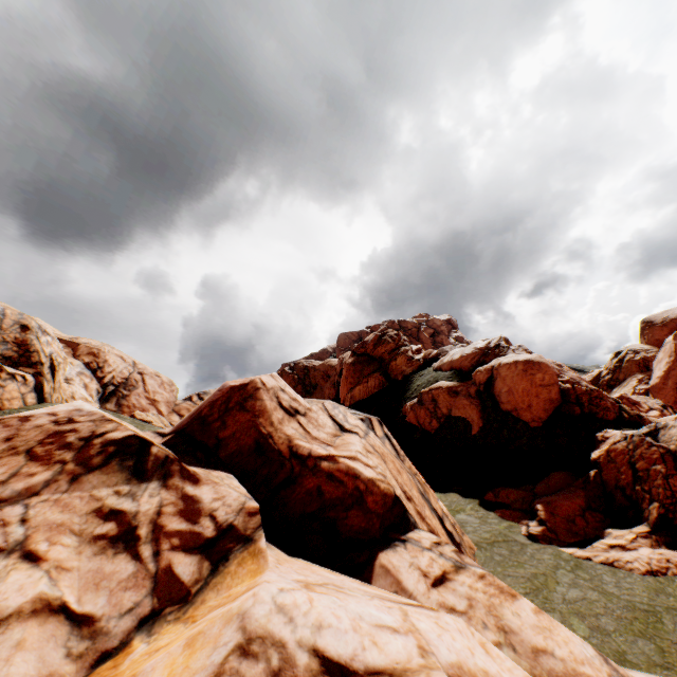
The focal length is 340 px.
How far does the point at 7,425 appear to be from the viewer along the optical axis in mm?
7688

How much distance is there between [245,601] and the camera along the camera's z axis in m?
4.09

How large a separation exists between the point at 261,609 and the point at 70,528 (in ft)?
13.4

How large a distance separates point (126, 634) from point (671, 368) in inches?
2215

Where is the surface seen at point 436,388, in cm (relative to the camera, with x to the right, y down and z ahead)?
(906, 465, 3136)

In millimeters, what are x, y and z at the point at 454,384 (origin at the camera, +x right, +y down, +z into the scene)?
(10613, 4216, 31016)

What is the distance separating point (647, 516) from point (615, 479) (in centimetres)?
256

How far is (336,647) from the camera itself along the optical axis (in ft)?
12.1

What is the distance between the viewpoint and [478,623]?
23.2 feet

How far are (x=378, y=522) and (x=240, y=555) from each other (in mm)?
4432

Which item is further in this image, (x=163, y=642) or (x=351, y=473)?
(x=351, y=473)

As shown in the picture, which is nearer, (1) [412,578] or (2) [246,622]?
(2) [246,622]

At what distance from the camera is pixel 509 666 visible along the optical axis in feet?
14.1

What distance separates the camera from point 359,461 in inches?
402

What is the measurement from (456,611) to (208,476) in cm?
615

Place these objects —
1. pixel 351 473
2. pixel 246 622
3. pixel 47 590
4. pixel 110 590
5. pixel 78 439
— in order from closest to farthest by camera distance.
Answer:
pixel 246 622
pixel 47 590
pixel 110 590
pixel 78 439
pixel 351 473

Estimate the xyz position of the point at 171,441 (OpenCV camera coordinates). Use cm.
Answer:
(-465, 288, 945)

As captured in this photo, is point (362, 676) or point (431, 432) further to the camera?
point (431, 432)

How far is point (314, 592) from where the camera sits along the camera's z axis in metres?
4.50

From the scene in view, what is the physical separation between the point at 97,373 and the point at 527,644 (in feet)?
247

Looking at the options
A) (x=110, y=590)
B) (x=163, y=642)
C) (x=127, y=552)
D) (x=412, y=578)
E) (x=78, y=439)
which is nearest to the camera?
(x=163, y=642)

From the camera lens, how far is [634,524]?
1634 cm

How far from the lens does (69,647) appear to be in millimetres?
4508
